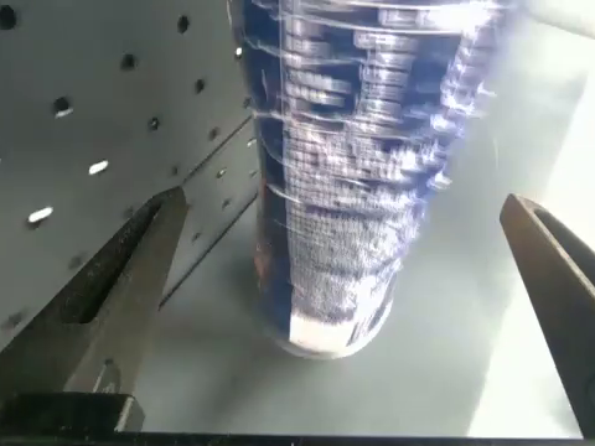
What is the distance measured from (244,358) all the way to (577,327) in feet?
0.457

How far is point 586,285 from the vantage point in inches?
3.40

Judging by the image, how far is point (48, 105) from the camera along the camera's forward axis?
110mm

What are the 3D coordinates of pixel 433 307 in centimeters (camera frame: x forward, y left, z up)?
(20.6, -7.0, -4.4)

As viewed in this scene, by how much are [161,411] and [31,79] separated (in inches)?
5.42

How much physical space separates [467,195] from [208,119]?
0.167 m

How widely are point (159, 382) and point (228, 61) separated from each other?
0.141m

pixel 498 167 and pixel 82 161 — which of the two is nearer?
pixel 82 161

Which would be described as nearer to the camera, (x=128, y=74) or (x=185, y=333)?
(x=128, y=74)

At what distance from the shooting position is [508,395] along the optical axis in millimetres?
180

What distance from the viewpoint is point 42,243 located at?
128mm

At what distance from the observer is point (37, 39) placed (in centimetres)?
10.0

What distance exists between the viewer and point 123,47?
0.396 ft

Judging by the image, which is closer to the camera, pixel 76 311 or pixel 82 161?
pixel 76 311

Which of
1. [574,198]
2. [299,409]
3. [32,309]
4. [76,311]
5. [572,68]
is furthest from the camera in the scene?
[572,68]

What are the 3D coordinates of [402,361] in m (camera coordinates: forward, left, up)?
(0.190, -0.050, -0.066)

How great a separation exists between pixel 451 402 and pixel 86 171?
17.5 centimetres

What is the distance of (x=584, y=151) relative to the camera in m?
0.275

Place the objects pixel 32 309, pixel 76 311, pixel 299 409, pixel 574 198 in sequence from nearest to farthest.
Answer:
1. pixel 76 311
2. pixel 32 309
3. pixel 299 409
4. pixel 574 198

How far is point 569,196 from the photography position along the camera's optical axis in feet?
0.825

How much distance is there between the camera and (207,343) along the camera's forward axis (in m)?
0.193

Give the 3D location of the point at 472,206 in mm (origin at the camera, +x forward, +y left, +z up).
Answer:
(245, -108, 10)

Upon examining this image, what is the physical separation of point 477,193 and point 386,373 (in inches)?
5.16
